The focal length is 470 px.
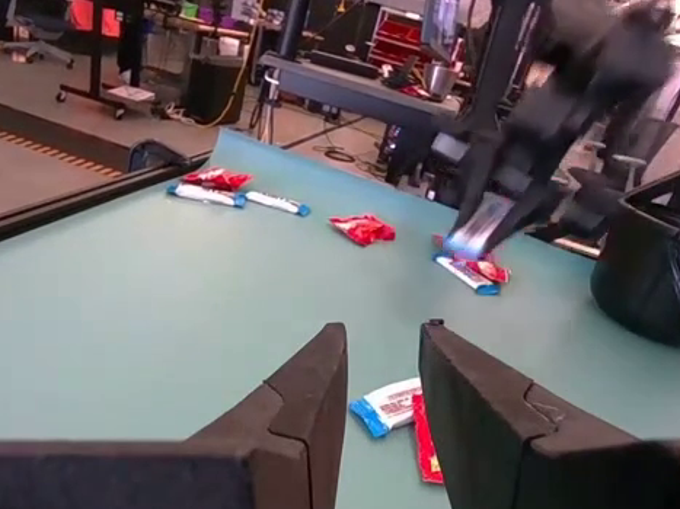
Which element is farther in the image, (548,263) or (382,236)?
(548,263)

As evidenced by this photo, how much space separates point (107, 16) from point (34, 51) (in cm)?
105.6

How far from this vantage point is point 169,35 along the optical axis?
448.0 cm

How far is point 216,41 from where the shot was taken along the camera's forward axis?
4181 millimetres

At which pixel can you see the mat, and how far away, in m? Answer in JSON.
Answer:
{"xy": [236, 314], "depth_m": 0.396}

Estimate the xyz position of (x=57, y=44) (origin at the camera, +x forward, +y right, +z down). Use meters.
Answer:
(4.334, -2.601, -1.936)

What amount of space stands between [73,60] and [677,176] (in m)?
5.186

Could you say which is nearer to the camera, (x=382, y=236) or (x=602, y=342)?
(x=602, y=342)

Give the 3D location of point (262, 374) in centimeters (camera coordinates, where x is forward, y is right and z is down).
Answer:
(33.7, -5.5, 8.6)

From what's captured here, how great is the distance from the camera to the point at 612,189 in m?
0.438

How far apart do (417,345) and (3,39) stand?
577.7cm

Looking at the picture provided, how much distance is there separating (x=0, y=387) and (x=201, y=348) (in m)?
0.122

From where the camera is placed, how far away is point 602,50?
37.7 centimetres

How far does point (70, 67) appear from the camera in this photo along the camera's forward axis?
474.9cm

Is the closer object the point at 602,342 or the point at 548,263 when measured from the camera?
the point at 602,342

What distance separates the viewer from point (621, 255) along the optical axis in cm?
54.2

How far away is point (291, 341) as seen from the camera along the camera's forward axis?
1.250 ft

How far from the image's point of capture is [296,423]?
0.062m
